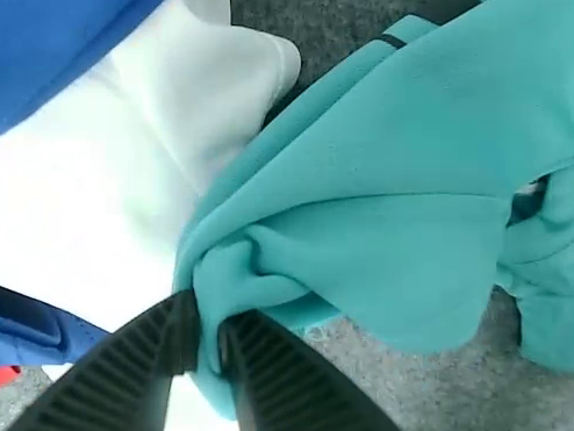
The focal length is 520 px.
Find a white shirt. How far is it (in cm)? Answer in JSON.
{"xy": [98, 203], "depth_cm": 12.9}
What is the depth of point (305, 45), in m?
0.20
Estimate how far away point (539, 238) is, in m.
0.18
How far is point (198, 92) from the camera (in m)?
0.14
